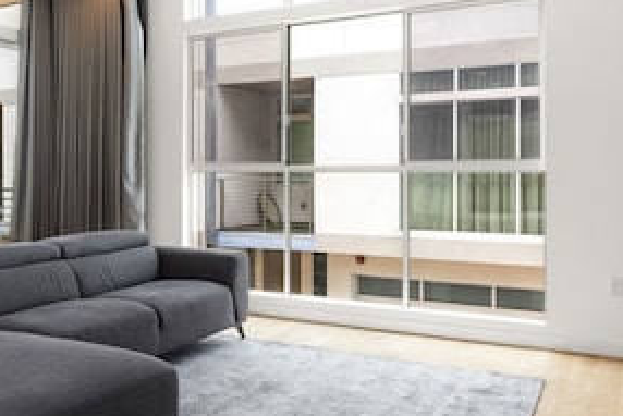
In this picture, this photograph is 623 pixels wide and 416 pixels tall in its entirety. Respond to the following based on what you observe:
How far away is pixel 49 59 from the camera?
5.64 meters

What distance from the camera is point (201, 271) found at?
14.1ft

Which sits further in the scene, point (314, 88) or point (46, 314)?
point (314, 88)

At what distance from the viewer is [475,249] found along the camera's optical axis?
5377 millimetres

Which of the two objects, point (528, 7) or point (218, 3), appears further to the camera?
point (218, 3)

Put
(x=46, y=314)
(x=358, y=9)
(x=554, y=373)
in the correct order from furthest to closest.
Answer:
(x=358, y=9)
(x=554, y=373)
(x=46, y=314)

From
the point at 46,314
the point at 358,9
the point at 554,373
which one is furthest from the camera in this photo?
the point at 358,9

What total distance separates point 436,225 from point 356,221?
0.60 metres

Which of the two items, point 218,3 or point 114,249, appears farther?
point 218,3

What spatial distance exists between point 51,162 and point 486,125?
3.44m

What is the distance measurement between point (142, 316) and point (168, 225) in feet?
7.30

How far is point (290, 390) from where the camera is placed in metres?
3.42

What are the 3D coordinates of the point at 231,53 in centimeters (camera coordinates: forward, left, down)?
(547, 64, -123)

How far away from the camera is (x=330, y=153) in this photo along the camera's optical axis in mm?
5231

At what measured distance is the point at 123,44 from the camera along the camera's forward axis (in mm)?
5357

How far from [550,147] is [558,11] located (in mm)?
796

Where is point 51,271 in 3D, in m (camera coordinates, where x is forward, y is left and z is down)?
(3.54, 1.38, 0.34)

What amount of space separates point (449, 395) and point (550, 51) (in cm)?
216

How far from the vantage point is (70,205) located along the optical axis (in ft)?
18.2

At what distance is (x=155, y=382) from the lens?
235cm

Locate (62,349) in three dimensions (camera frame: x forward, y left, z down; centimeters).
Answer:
(239, 88, 50)

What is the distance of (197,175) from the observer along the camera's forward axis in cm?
562

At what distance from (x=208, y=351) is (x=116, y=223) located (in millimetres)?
1778
